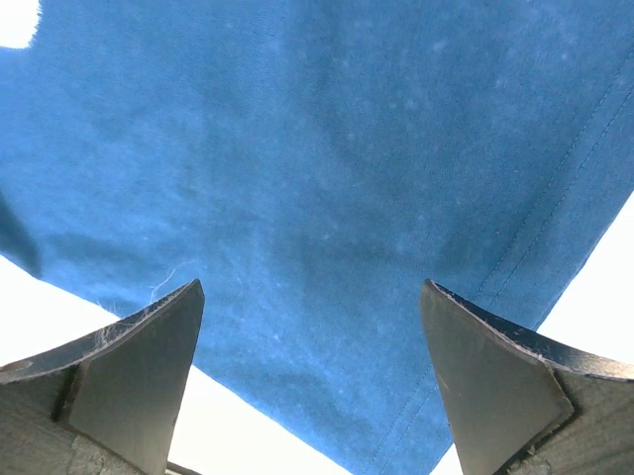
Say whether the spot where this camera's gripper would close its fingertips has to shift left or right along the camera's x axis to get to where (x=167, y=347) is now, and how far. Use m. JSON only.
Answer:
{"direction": "left", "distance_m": 0.042}

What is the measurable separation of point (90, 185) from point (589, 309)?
23.8 centimetres

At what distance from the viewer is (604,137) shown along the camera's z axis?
13.1 cm

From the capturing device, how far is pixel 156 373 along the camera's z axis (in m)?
0.11

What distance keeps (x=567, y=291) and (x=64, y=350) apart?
0.17m

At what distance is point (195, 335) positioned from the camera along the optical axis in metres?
0.14

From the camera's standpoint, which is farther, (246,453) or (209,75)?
(246,453)

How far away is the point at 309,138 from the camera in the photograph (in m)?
0.16

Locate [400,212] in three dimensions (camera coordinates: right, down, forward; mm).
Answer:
(35, -11, 159)

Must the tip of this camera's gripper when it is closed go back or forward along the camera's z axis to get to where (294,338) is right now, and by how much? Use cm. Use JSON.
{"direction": "forward", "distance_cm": 4.2}

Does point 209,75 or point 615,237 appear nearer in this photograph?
point 615,237

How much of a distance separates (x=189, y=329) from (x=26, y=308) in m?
0.18

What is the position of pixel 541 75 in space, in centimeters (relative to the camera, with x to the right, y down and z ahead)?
(7.8, -5.6, 13.2)

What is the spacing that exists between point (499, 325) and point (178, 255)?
0.505ft

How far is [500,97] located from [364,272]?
86 millimetres

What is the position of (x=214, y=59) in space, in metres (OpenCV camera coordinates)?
(-0.043, -0.077, 0.165)

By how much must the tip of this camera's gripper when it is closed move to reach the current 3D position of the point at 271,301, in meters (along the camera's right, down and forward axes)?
(-0.019, 0.010, 0.040)

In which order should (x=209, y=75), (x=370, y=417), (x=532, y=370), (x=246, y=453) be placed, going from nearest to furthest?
1. (x=532, y=370)
2. (x=209, y=75)
3. (x=370, y=417)
4. (x=246, y=453)

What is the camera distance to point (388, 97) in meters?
0.15

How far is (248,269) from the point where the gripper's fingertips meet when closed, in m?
0.05

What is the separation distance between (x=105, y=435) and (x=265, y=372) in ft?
0.41

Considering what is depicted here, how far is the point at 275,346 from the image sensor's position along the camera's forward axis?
19.6cm

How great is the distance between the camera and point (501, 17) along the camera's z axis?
0.13 metres

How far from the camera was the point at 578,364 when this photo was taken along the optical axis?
0.07 metres

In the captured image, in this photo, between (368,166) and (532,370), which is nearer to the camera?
(532,370)

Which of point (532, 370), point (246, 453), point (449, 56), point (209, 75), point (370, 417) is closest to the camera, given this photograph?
point (532, 370)

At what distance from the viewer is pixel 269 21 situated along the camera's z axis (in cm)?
15.4
